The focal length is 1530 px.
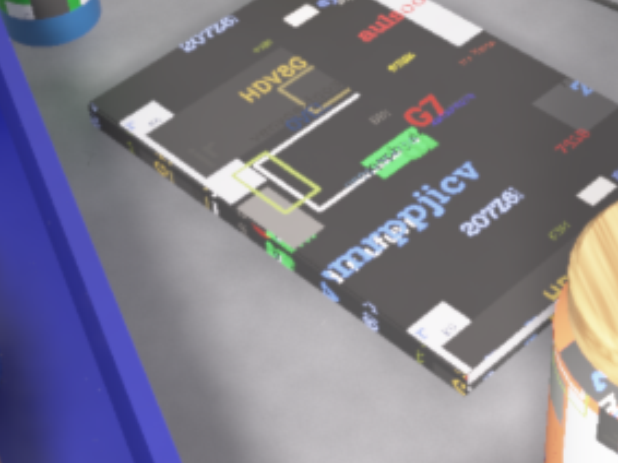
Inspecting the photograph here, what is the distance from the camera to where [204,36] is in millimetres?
639

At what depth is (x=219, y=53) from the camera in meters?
0.630

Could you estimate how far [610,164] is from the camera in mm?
568

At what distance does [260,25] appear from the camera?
642 millimetres

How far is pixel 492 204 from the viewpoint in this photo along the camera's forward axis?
55.8 cm

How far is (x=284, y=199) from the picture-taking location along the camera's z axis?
0.567m
